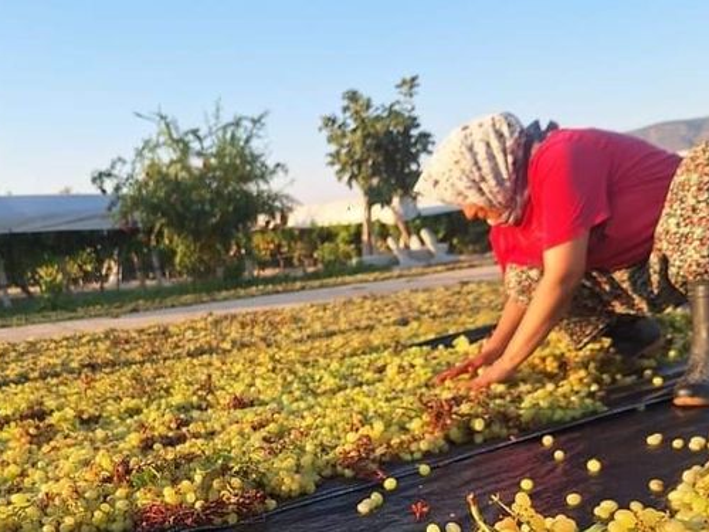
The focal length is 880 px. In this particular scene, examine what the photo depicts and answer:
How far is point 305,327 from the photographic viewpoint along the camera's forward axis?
9.70m

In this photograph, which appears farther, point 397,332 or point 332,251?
point 332,251

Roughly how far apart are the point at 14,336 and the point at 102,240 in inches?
649

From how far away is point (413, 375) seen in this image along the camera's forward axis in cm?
464

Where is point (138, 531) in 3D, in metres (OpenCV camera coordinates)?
(-0.68, 0.83, 2.73)

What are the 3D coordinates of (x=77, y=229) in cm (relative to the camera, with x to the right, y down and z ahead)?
(-813, -108, 2561)

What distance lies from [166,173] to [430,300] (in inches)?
533

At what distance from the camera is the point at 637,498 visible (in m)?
2.61

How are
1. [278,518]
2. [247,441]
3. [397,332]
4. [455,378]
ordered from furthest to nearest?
[397,332] → [455,378] → [247,441] → [278,518]

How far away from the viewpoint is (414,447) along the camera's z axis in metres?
3.36

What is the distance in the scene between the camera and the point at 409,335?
732 cm

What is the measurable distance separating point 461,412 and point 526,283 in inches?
40.8

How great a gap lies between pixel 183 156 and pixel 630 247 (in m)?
21.2

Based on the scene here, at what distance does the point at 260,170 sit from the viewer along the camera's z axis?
24429 millimetres

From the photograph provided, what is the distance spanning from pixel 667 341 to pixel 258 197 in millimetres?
19692

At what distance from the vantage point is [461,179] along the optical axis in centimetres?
389

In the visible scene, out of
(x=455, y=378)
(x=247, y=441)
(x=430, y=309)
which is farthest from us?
(x=430, y=309)

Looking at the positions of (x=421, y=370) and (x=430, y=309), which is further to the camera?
(x=430, y=309)

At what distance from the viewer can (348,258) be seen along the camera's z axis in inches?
1102

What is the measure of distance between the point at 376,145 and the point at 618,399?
27867 millimetres

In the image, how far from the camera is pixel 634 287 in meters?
4.15

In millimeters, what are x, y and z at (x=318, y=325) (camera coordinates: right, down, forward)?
(-400, 659, 9692)

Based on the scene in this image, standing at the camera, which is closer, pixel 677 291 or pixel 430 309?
pixel 677 291
